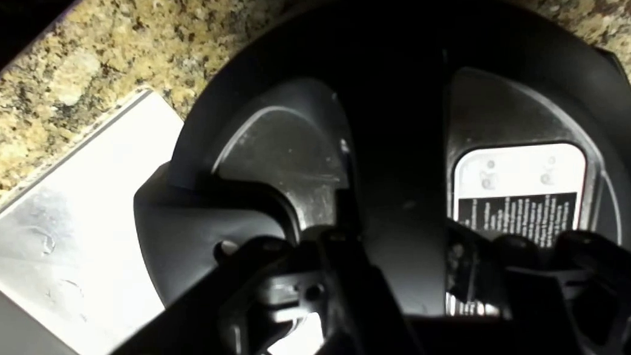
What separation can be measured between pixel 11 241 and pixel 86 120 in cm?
38.9

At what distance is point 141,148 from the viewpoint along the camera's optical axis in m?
0.618

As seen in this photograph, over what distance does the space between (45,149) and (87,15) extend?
149 millimetres

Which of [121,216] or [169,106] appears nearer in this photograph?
[169,106]

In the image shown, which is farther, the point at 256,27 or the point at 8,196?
the point at 8,196

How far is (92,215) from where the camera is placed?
26.28 inches

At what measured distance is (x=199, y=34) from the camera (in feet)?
1.315

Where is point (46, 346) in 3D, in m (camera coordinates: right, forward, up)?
(-0.459, 0.743, -0.289)

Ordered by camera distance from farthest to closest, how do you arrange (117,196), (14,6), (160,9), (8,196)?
(117,196) → (14,6) → (8,196) → (160,9)

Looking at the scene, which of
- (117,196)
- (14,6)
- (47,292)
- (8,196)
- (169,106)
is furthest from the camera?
(47,292)

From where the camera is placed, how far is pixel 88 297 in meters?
0.741

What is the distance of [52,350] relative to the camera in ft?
2.452

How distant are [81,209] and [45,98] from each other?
281mm

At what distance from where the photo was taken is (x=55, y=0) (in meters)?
0.509

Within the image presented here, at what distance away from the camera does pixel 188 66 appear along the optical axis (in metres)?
0.413

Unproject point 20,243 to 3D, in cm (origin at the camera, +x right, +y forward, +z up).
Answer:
(-46.9, 68.9, -10.5)

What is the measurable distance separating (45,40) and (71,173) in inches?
11.08

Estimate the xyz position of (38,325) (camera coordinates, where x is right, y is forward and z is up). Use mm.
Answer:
(-479, 750, -256)

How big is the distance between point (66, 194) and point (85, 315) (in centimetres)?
24.3

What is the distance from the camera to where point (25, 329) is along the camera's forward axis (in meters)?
0.727

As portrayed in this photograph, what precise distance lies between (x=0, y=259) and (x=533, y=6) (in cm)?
81.4

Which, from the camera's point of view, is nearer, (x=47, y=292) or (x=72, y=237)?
(x=72, y=237)

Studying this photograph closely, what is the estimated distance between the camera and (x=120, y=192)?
2.126 feet
